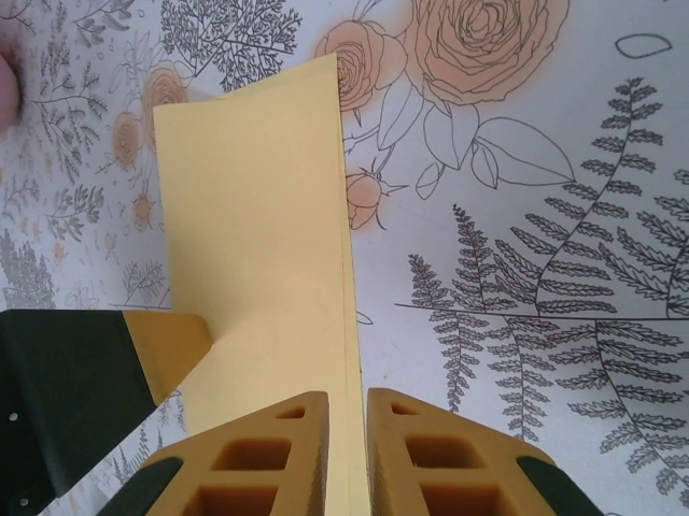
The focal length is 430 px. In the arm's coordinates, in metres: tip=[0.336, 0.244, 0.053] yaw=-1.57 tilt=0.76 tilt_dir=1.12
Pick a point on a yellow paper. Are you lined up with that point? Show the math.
Yellow paper: at (252, 166)
Spot straight below the gripper: (434, 359)
Gap right in the image ~ -0.073 m
Gap up in the image ~ 0.058 m
Image right, in the arm's axes = (cos(yaw), sin(yaw)) = (cos(-1.57), sin(-1.57)) = (0.001, -1.000)
Image up, in the arm's axes = (-sin(yaw), cos(yaw)) = (1.000, 0.001)
Move = gap right * image right + gap up * image up = -0.073 * (0.001, -1.000) + 0.058 * (1.000, 0.001) = (0.058, 0.073) m
Target = tip + move = (0.336, 0.244) + (0.058, 0.073) = (0.394, 0.317) m
Length of the move = sqrt(0.058**2 + 0.073**2) = 0.093 m
Lined up (within 0.02 m)? 0.093 >= 0.02, so no
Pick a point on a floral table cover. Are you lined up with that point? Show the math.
Floral table cover: at (518, 128)
Spot straight below the gripper: (434, 359)
Gap right in the image ~ 0.021 m
Gap up in the image ~ 0.063 m
Image right, in the arm's axes = (cos(yaw), sin(yaw)) = (cos(-1.57), sin(-1.57)) = (0.001, -1.000)
Image up, in the arm's axes = (-sin(yaw), cos(yaw)) = (1.000, 0.001)
Move = gap right * image right + gap up * image up = 0.021 * (0.001, -1.000) + 0.063 * (1.000, 0.001) = (0.063, -0.021) m
Target = tip + move = (0.336, 0.244) + (0.063, -0.021) = (0.399, 0.223) m
Length of the move = sqrt(0.063**2 + (-0.021)**2) = 0.066 m
Lined up (within 0.02 m)? 0.066 >= 0.02, so no
